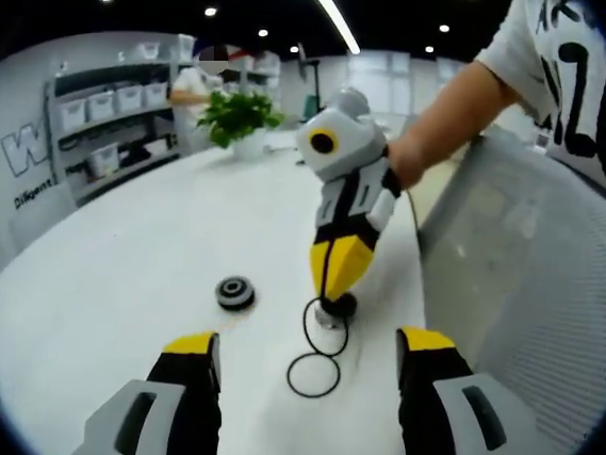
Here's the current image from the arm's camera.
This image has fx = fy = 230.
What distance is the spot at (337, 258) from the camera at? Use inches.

Estimated at 6.4 in.

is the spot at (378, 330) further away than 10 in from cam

nope

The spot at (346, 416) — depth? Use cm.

The depth is 12.3 cm.

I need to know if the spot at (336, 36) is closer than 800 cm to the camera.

yep

